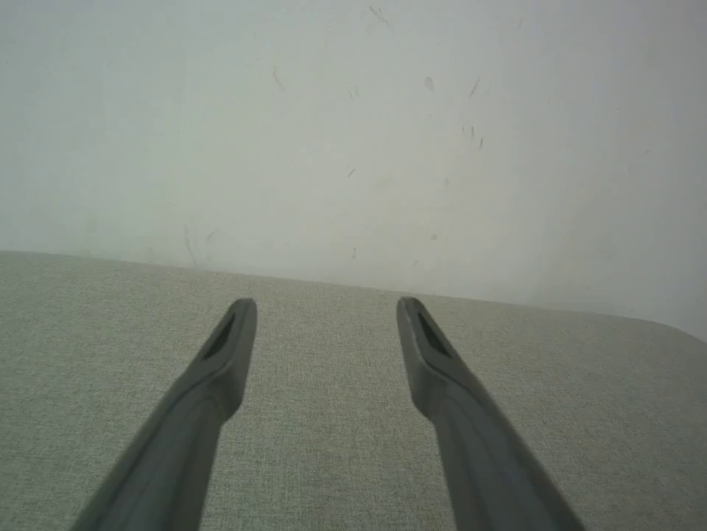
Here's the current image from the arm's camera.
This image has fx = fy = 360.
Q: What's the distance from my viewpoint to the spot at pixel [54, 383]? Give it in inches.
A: 9.2 inches
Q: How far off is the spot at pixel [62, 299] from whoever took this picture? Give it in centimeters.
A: 32.6 centimeters
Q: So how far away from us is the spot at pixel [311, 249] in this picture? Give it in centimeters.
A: 59.2 centimeters
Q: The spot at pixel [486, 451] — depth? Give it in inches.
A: 2.4 inches
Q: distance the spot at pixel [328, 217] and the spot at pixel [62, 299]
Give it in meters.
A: 0.357 meters
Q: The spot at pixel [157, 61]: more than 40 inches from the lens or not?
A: Nope
